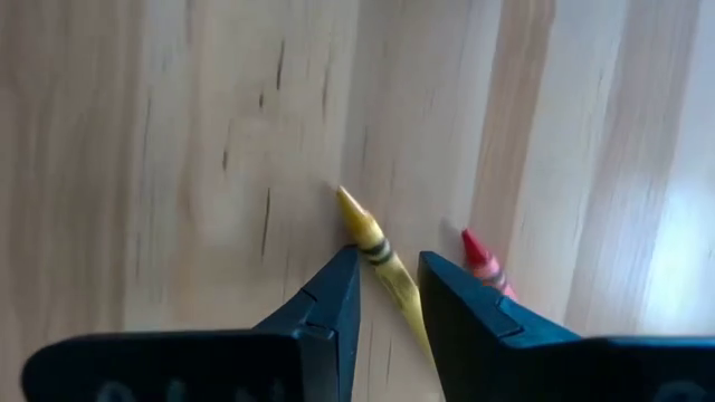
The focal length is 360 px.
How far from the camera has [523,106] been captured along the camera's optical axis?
117mm

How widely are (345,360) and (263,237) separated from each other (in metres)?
0.052

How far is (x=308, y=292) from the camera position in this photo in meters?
0.074

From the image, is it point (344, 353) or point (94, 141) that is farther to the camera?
point (94, 141)

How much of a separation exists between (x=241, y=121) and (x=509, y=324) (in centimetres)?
8.4

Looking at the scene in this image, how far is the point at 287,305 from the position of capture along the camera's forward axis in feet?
0.224

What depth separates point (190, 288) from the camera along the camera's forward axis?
106 mm

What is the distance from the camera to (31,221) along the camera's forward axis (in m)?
0.096

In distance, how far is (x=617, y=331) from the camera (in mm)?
137

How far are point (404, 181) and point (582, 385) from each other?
0.255ft

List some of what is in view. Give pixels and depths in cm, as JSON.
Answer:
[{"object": "red crayon", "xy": [480, 259], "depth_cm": 11.8}, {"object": "yellow crayon", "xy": [375, 248], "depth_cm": 11.3}]

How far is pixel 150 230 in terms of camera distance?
10.2cm

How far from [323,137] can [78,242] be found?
0.242 ft

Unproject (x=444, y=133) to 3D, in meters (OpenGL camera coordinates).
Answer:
(0.025, 0.021, -0.113)

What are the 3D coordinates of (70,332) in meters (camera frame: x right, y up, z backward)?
(-0.084, -0.037, -0.102)

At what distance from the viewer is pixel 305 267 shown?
112 millimetres
